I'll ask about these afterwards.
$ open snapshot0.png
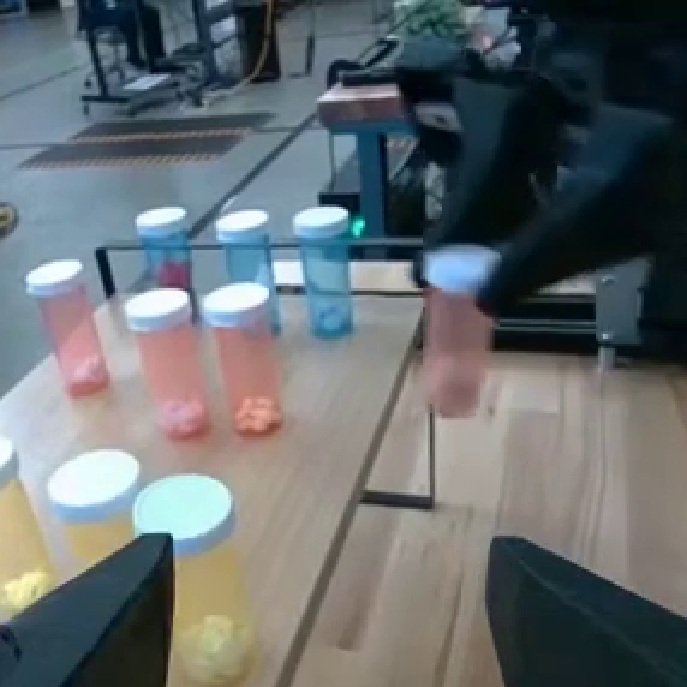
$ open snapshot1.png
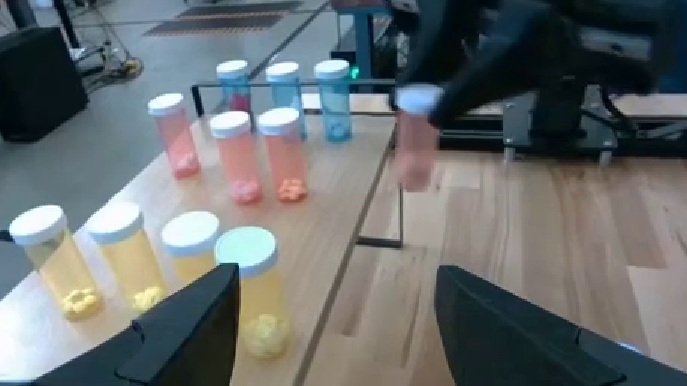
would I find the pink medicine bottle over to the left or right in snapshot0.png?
left
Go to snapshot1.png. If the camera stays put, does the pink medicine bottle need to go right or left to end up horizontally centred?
right
